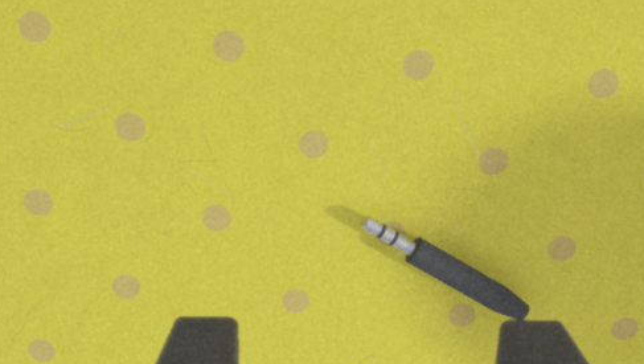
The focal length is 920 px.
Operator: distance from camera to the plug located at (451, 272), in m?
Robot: 0.22 meters from the camera.
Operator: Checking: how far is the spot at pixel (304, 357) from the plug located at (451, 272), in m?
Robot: Roughly 0.04 meters.
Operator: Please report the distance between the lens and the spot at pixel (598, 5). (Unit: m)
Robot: I'd say 0.20 meters.
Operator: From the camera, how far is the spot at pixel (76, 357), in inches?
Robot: 9 inches or so.
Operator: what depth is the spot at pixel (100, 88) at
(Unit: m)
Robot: The depth is 0.20 meters.
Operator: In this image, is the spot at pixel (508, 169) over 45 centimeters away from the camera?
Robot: no
